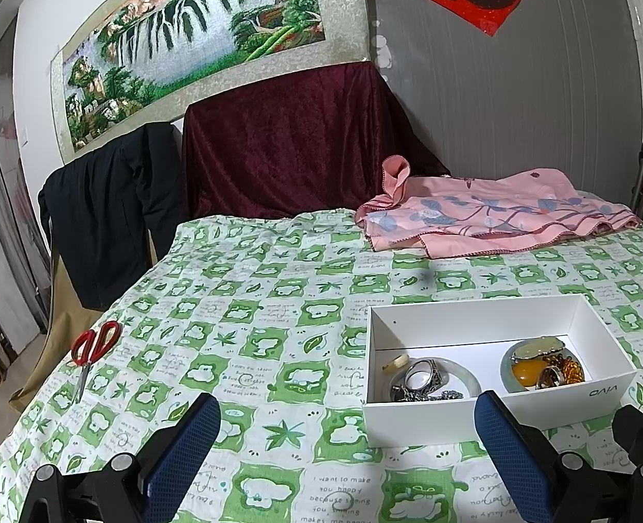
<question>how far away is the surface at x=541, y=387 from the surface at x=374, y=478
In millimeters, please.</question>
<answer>130 mm</answer>
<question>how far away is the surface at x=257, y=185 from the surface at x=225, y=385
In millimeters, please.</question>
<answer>458 mm</answer>
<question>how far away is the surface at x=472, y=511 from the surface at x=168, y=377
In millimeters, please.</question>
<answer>271 mm</answer>
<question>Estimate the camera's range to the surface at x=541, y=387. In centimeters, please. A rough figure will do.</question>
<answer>17 cm</answer>
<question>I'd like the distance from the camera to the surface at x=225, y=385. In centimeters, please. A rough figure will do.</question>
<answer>24 cm</answer>
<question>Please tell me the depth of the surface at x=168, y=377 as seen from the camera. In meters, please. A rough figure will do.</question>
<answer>0.26 m</answer>
